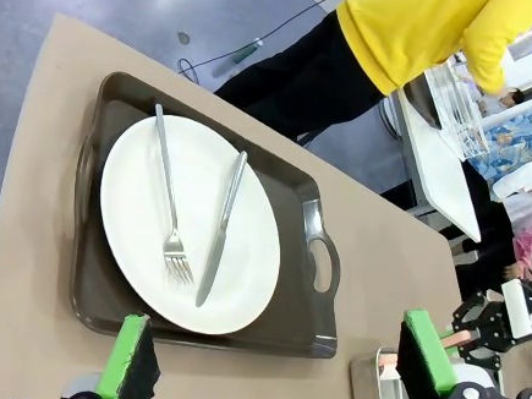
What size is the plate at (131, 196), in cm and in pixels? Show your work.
True size ~ 25.3 cm
Edge pixels: (144, 119), (235, 330)
Apparent size = sqrt((235 - 144)**2 + (330 - 119)**2) = 230 px
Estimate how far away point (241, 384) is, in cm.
47.4
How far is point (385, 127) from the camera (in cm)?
350.8
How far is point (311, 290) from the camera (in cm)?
63.4
